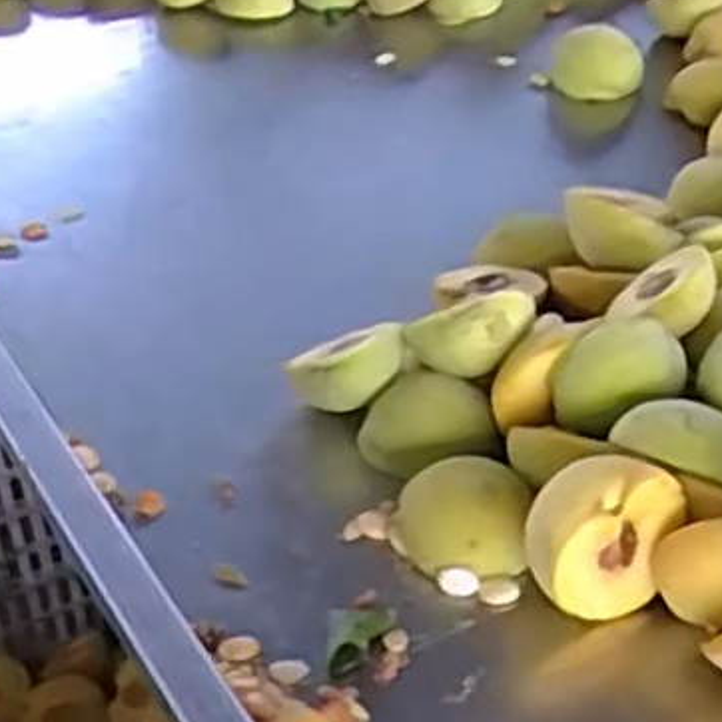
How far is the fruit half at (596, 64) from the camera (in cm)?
83.8
